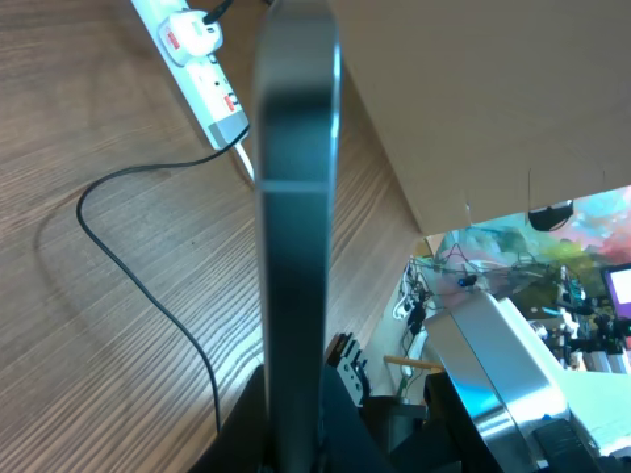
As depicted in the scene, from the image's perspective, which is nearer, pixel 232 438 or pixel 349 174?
pixel 232 438

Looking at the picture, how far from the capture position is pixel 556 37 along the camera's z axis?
66.1 cm

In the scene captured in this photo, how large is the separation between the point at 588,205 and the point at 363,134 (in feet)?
6.005

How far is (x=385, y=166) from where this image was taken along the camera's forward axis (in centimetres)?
86.9

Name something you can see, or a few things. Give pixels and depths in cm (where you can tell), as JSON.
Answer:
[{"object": "thin black charger cable", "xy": [149, 294]}, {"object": "phone", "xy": [297, 197], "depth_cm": 4.8}, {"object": "socket", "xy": [205, 66], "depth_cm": 49.5}]

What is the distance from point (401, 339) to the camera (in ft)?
7.967

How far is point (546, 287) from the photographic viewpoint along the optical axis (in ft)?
7.084

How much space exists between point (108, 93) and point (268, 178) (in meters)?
0.443

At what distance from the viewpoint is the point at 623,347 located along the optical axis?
170.9 centimetres

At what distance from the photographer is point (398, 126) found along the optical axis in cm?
84.1

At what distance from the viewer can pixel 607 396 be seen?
0.114 metres

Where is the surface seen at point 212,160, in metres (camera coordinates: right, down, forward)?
(-0.124, -0.091, 0.506)

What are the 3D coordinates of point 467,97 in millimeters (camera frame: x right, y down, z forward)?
(267, -245, 760)

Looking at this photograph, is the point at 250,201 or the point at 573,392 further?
the point at 250,201

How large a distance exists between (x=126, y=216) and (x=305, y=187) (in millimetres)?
402

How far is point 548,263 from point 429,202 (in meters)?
1.735

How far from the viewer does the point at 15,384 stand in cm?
30.6

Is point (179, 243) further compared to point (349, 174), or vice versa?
point (349, 174)
